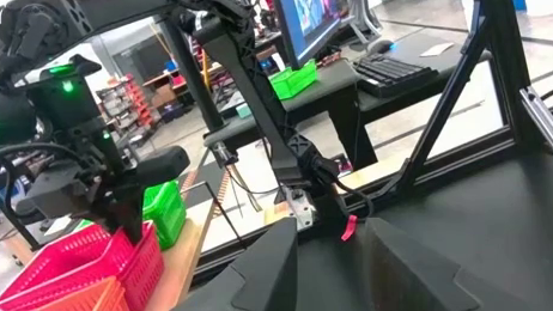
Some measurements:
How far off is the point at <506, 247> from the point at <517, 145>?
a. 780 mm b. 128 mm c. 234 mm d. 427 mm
c.
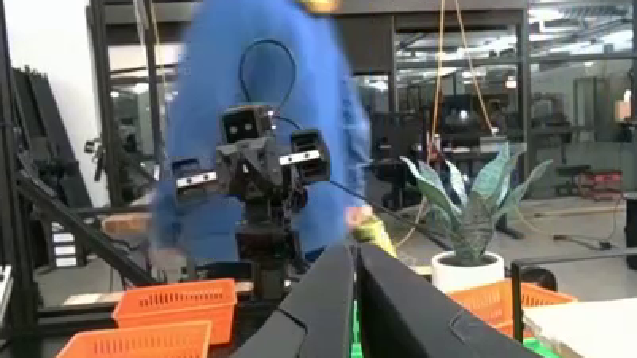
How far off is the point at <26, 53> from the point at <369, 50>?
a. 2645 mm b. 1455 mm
a.
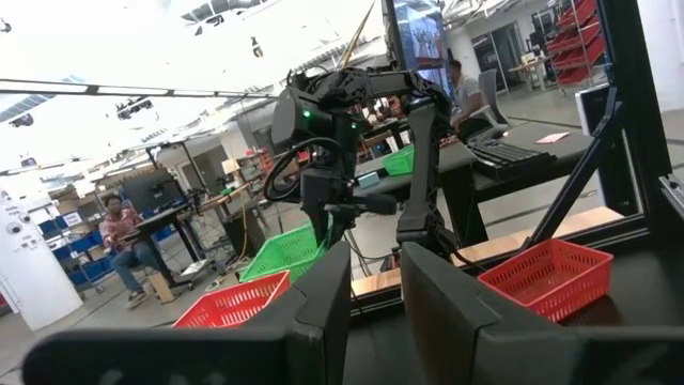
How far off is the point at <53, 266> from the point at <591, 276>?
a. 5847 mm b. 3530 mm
a.
